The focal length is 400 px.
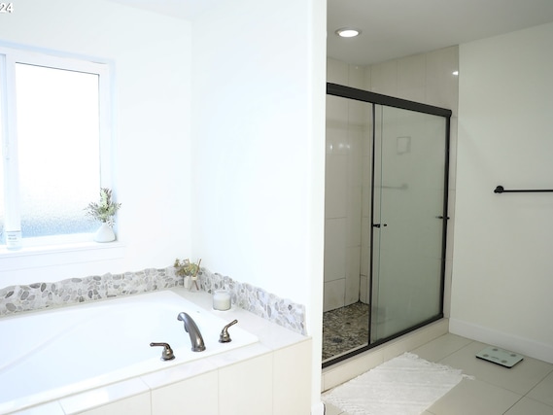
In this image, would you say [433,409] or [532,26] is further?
[532,26]

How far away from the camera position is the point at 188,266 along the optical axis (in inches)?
111

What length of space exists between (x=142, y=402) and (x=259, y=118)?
4.81ft

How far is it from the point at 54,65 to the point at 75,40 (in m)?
0.20

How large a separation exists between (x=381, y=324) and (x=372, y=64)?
7.77 feet

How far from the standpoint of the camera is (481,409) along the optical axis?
219cm

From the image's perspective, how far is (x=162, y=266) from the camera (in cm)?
279

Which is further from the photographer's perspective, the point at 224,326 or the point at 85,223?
the point at 85,223

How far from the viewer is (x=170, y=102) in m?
2.75

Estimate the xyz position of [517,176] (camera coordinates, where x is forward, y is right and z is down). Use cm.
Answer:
(286, 172, -22)

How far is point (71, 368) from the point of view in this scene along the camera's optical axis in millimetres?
2130

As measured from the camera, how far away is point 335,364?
2454 millimetres

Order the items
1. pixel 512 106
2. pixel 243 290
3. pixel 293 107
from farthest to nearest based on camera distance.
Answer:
1. pixel 512 106
2. pixel 243 290
3. pixel 293 107

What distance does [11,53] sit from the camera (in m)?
2.26

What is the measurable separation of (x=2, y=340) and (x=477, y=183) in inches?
128

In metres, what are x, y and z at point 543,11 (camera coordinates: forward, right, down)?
(2.48, 1.66, -1.22)

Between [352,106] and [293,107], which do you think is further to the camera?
[352,106]

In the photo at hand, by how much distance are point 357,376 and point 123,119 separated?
219cm

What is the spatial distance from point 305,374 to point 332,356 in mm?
743

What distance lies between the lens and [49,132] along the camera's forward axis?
243 centimetres

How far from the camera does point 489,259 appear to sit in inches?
120

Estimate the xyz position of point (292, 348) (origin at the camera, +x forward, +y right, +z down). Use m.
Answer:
(1.91, 0.07, 0.67)

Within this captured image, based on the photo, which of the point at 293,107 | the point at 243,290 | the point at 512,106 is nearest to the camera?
the point at 293,107
